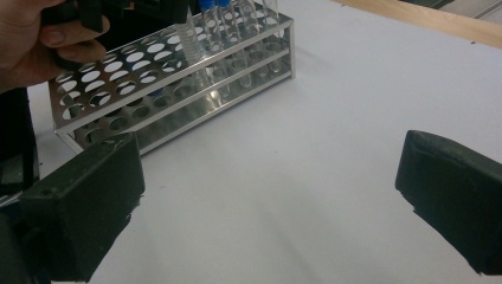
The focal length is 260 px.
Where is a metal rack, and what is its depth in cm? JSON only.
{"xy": [133, 91], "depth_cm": 22.4}
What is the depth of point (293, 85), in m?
0.31
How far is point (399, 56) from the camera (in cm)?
31.5
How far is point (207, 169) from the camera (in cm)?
24.7
